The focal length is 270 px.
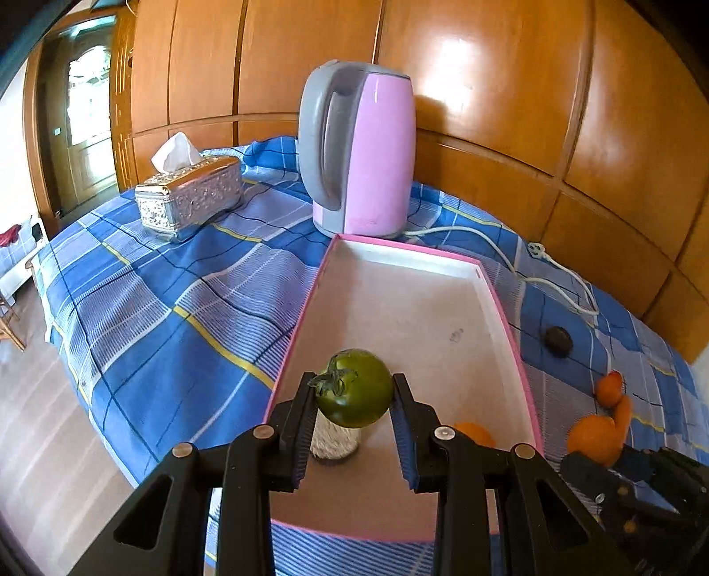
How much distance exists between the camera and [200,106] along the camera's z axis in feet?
1.82

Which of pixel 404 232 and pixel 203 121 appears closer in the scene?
pixel 404 232

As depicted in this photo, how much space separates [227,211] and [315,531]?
477mm

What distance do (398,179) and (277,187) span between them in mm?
287

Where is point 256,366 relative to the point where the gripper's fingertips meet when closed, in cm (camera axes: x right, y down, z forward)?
(-7.5, 1.0, 7.3)

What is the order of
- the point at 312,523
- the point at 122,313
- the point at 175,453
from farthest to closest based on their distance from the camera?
the point at 122,313 → the point at 312,523 → the point at 175,453

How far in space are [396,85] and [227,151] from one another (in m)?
0.56

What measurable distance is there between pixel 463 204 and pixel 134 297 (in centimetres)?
55.4

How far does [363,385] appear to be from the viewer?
0.10 metres

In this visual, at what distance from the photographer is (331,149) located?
0.930 feet

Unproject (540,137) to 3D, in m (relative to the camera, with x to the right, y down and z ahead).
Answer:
(0.342, -0.311, 0.329)

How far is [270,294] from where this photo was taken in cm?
27.0

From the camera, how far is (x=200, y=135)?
24.54 inches

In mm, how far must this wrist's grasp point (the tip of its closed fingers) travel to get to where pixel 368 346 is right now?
108

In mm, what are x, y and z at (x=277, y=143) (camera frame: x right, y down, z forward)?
(-177, -395, 545)

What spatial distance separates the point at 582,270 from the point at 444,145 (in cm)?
38.9

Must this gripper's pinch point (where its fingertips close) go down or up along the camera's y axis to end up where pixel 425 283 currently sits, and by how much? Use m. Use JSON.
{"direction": "up", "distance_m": 0.065}

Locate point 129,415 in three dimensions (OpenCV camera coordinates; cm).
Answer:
(-18.3, 8.8, 15.5)

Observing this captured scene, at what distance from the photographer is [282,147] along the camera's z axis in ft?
1.79

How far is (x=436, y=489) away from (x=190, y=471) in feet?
0.24

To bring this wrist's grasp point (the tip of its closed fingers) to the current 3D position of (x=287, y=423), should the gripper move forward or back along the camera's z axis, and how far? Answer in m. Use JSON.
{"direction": "back", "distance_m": 0.045}

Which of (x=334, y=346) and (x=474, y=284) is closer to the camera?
(x=334, y=346)

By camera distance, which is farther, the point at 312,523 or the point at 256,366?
the point at 256,366

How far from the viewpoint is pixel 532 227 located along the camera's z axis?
43.8cm

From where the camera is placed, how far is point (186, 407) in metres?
0.17

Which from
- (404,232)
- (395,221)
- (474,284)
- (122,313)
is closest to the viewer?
(122,313)

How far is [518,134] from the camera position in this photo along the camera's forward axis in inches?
13.69
